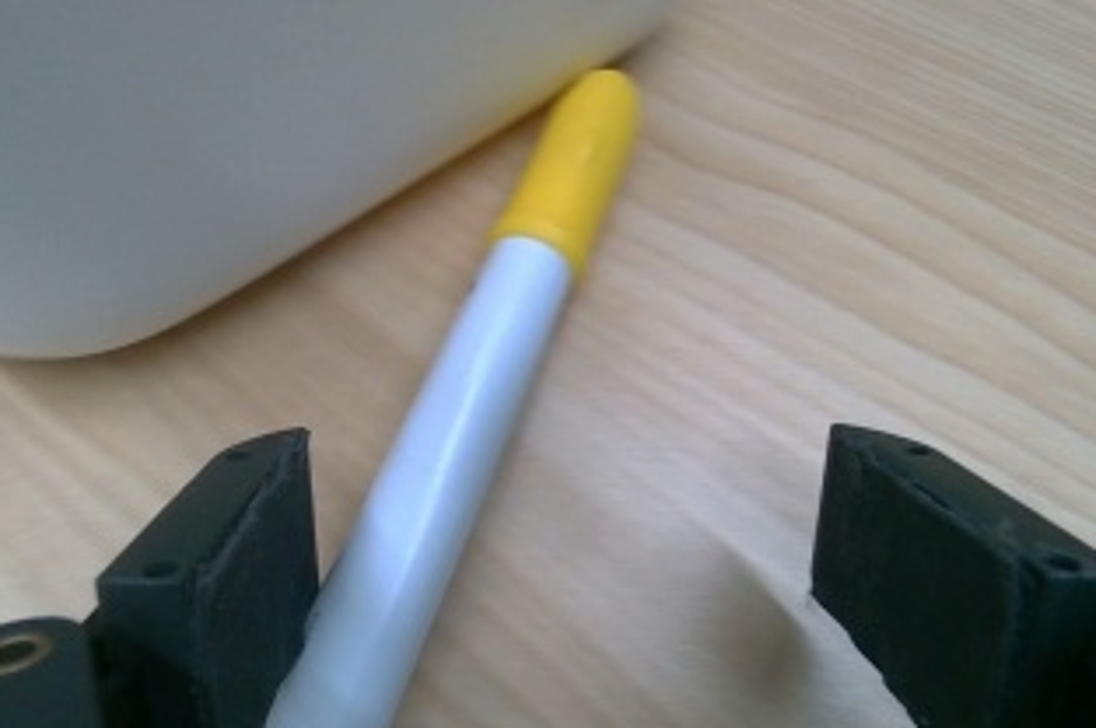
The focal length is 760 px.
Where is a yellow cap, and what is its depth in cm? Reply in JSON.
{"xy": [558, 201], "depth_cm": 12.6}
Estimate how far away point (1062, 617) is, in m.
0.06
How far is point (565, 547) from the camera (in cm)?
11.2
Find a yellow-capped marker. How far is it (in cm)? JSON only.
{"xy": [379, 600], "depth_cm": 8.3}
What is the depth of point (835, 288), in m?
0.14
